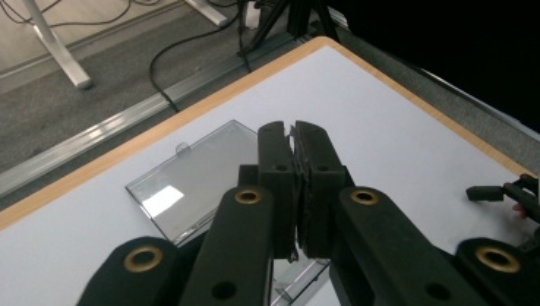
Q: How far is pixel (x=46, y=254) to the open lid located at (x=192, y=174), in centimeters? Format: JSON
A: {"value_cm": 18.8}
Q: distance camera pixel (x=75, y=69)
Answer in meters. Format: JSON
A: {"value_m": 1.367}
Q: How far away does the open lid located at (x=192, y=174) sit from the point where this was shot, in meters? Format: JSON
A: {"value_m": 0.428}
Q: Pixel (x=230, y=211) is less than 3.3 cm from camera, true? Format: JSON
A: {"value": false}
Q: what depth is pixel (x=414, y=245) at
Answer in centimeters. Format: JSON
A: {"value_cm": 6.1}
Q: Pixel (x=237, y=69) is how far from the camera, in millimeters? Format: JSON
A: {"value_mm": 1520}
